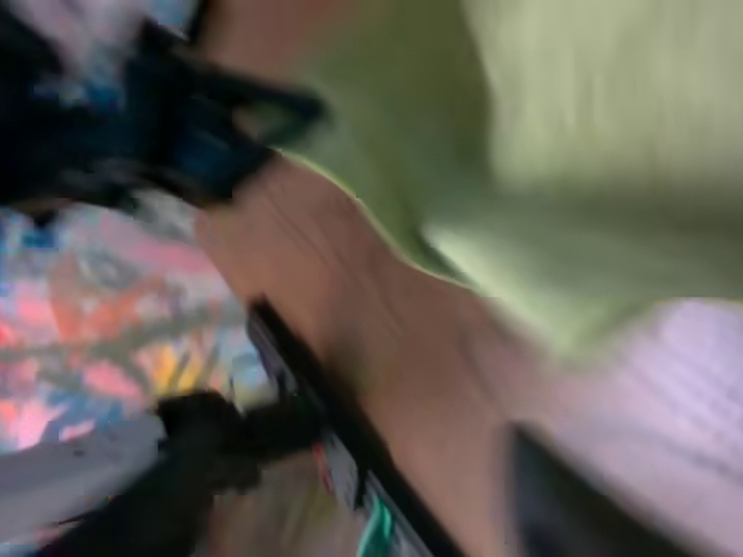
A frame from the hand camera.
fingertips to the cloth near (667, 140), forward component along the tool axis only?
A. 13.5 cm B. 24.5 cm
A. 13.5 cm
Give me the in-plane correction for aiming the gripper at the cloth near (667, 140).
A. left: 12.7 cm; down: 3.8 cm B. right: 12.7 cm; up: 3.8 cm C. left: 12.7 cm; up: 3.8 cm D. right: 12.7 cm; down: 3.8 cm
B. right: 12.7 cm; up: 3.8 cm
